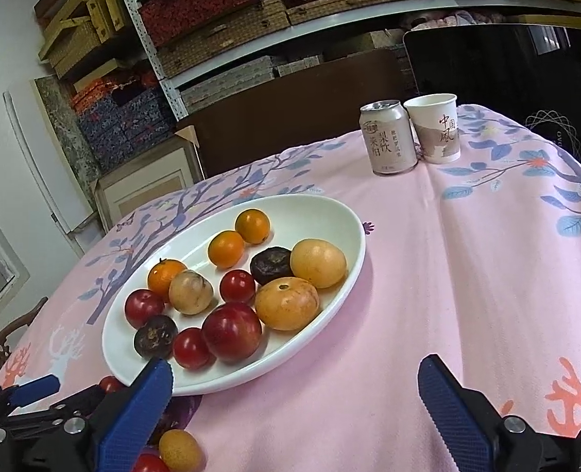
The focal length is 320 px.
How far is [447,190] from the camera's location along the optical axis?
12.28 inches

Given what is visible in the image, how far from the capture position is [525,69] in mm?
759

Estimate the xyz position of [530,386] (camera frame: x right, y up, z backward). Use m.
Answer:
(0.126, -0.074, -0.116)

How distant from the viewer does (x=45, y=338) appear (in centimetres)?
34.8

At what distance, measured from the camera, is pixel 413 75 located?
894mm

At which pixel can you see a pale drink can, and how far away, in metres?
[386,139], 0.372 metres

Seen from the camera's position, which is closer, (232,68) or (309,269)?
(309,269)

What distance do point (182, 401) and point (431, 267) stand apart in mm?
217

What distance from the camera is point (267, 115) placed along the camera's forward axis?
1144 mm

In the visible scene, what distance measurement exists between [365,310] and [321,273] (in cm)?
4.2

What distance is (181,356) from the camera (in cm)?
20.3

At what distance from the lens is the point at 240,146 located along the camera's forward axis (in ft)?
3.961

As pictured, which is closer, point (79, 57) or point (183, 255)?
point (183, 255)

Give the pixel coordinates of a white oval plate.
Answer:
[346,249]

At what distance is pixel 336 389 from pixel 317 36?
1.304 meters

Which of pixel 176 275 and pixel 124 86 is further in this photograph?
pixel 124 86

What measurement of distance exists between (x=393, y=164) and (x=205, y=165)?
1013mm

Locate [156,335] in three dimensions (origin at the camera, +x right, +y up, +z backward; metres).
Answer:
(-0.109, -0.079, -0.232)

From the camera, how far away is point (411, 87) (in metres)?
0.995
